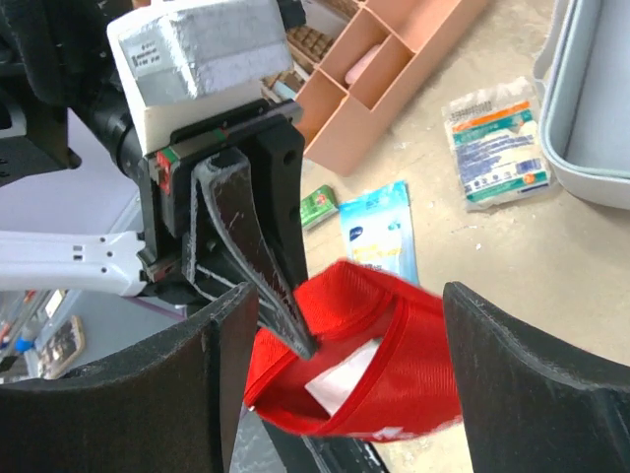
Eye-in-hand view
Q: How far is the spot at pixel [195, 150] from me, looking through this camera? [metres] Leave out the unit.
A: 0.174
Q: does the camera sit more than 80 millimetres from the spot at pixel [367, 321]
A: yes
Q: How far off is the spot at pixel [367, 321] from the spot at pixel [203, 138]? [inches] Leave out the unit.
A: 4.0
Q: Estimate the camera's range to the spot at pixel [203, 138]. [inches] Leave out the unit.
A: 7.1
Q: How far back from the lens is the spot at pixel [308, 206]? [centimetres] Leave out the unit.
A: 54.7
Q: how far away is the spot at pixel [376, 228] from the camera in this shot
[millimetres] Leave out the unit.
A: 491
